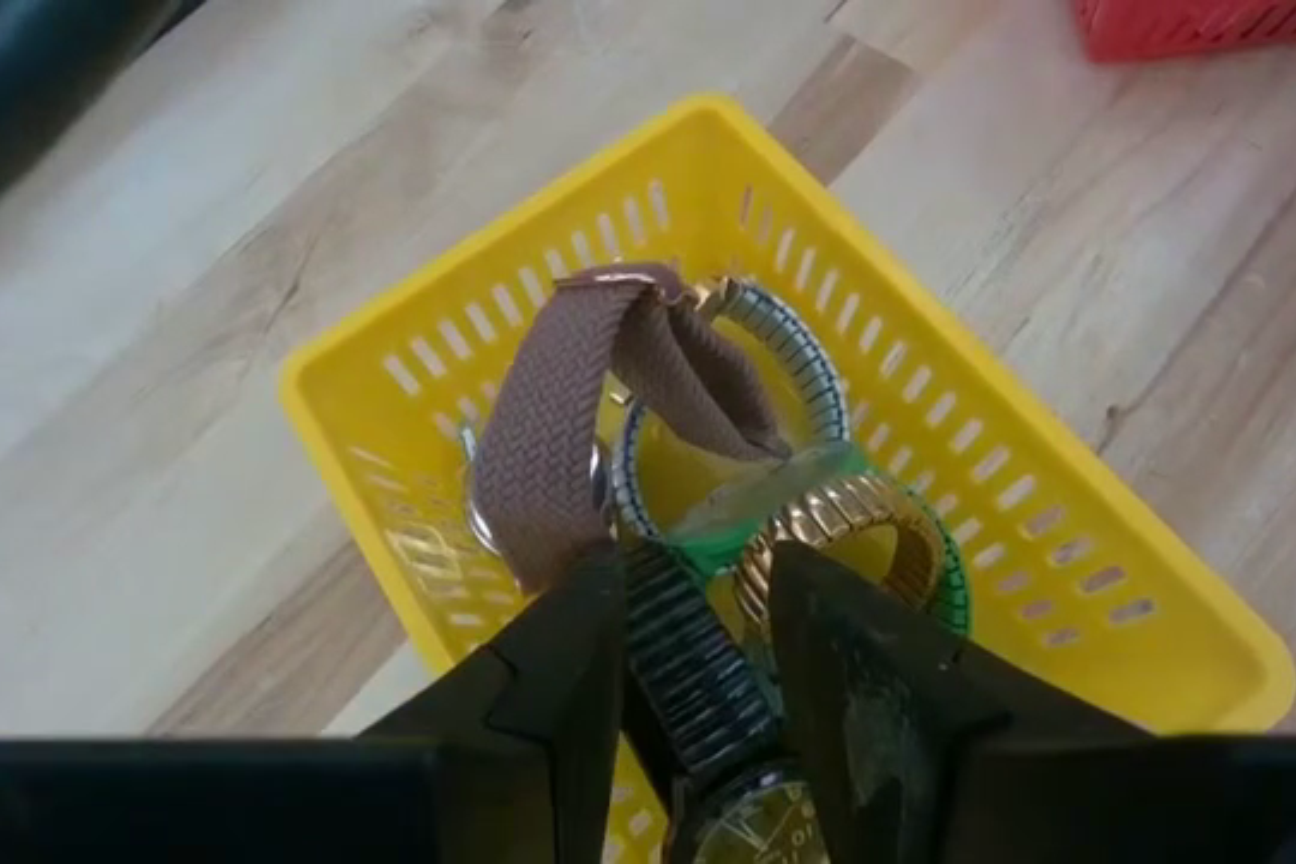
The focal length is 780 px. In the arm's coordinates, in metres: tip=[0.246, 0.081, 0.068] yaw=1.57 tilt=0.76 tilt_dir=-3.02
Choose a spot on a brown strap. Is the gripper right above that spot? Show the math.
Brown strap: at (615, 320)
Going straight down, the gripper lands at: (711, 607)
Offset right in the picture ≈ -0.014 m
Offset up in the picture ≈ 0.044 m
Picture right, in the arm's axes = (cos(yaw), sin(yaw)) = (cos(1.57), sin(1.57)) = (0.001, 1.000)
Picture up, in the arm's axes = (-sin(yaw), cos(yaw)) = (-1.000, 0.001)
Move = offset right × picture right + offset up × picture up = -0.014 × (0.001, 1.000) + 0.044 × (-1.000, 0.001) = (-0.044, -0.014) m
New position = tip + move = (0.246, 0.081) + (-0.044, -0.014) = (0.202, 0.067) m
Distance to move = √((-0.044)² + (-0.014)²) = 0.046 m
Lined up (within 0.02 m)? 0.046 ≥ 0.02, so no
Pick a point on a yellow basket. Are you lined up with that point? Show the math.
Yellow basket: at (1105, 610)
Going straight down, the gripper lands at: (711, 607)
Offset right in the picture ≈ 0.072 m
Offset up in the picture ≈ 0.001 m
Picture right, in the arm's axes = (cos(yaw), sin(yaw)) = (cos(1.57), sin(1.57)) = (0.001, 1.000)
Picture up, in the arm's axes = (-sin(yaw), cos(yaw)) = (-1.000, 0.001)
Move = offset right × picture right + offset up × picture up = 0.072 × (0.001, 1.000) + 0.001 × (-1.000, 0.001) = (-0.001, 0.072) m
New position = tip + move = (0.246, 0.081) + (-0.001, 0.072) = (0.245, 0.153) m
Distance to move = √((-0.001)² + 0.072²) = 0.072 m
Lined up (within 0.02 m)? 0.072 ≥ 0.02, so no
